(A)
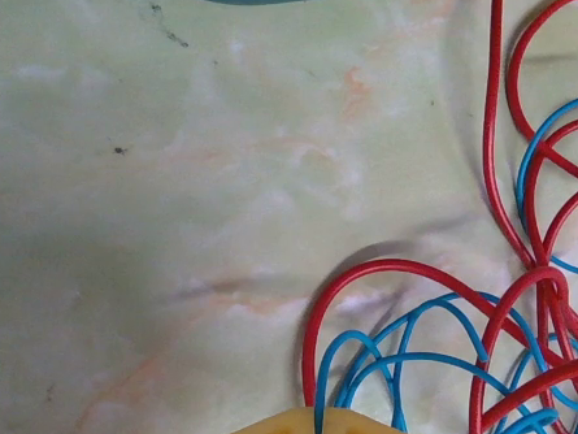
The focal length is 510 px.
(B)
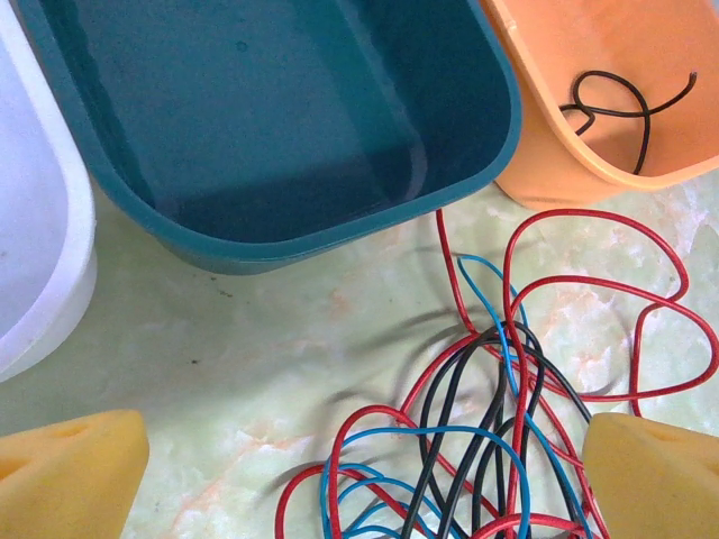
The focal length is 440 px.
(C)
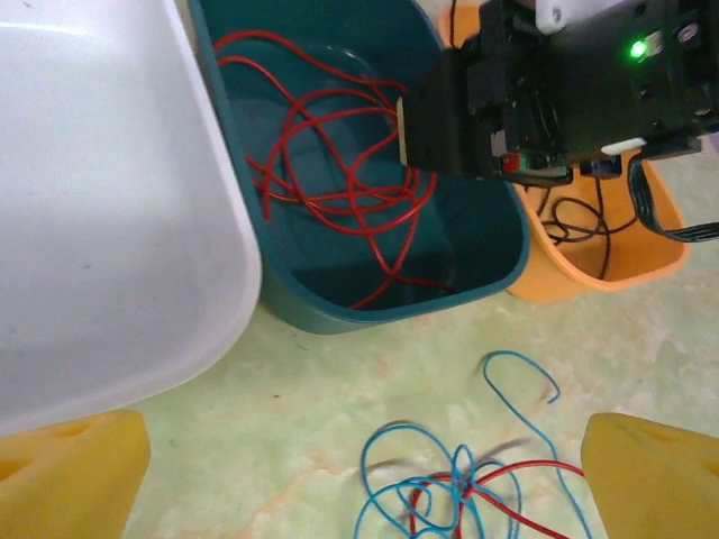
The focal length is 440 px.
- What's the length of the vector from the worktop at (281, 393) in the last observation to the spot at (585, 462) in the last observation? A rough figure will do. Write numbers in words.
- Seventeen centimetres
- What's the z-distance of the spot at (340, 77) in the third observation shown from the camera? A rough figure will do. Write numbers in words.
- Thirty-four centimetres
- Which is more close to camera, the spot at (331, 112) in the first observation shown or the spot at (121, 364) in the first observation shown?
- The spot at (121, 364) in the first observation shown
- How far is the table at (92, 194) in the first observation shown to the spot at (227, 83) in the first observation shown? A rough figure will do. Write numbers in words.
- Four centimetres
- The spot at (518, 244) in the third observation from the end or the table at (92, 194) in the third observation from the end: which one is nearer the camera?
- The table at (92, 194) in the third observation from the end
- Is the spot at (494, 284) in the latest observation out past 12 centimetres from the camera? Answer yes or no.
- Yes
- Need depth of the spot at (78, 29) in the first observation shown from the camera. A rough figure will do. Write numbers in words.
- Eleven centimetres
